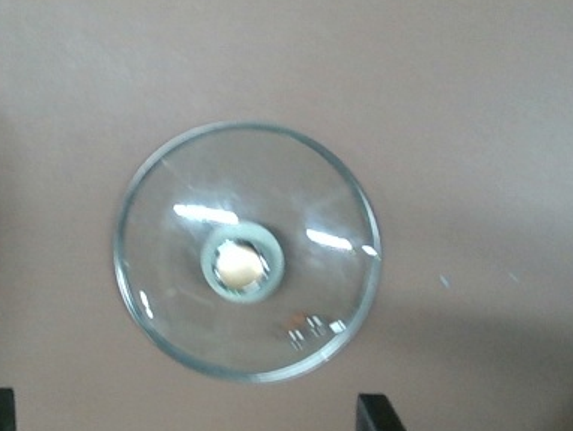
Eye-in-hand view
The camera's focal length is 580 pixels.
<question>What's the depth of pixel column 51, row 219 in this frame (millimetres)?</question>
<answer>531</answer>
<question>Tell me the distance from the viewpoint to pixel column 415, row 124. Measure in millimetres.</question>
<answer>524</answer>
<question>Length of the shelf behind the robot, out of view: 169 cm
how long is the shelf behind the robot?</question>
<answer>The shelf is 169 cm long.</answer>
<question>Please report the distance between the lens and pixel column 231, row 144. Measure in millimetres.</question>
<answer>524</answer>
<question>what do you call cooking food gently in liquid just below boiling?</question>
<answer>Simmering</answer>
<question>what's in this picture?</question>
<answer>A round clear glass object, likely a pot lid, lies on a plain brownish surface with dark gripper tips at the bottom edge.</answer>
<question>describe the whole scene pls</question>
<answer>A round, clear glass piece that looks like a lid sits on a plain brownish-pink surface, with a pale ring and a shiny round part at its middle. Bright light reflections show on the glass, and there are a couple of faint light streaks on the surface to the right. Two dark gripper tips poke in at the bottom edge.</answer>
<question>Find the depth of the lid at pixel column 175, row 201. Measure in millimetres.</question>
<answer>530</answer>
